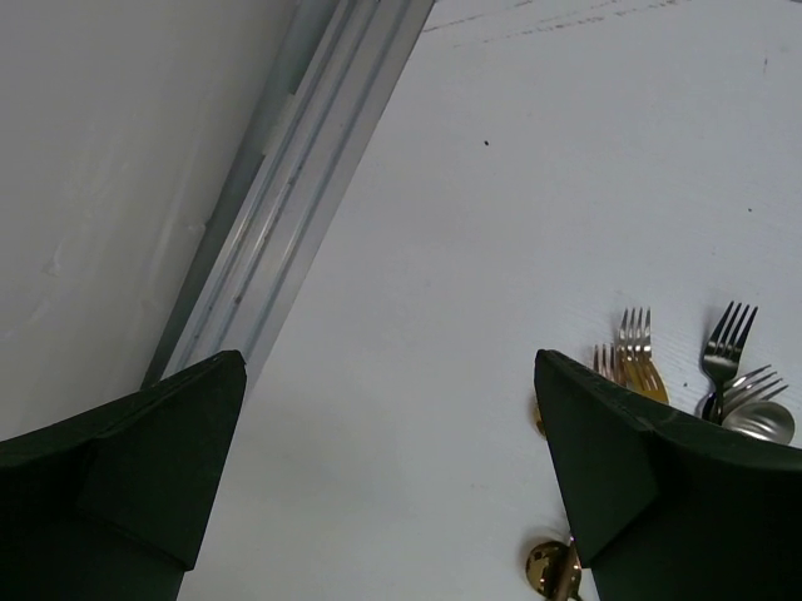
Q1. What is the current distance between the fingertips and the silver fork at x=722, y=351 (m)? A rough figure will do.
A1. The gap is 0.34 metres.

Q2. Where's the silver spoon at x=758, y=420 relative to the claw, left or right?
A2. From what I can see, right.

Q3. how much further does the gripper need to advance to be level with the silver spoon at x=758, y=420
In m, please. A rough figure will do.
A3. I'd say 0.07 metres.

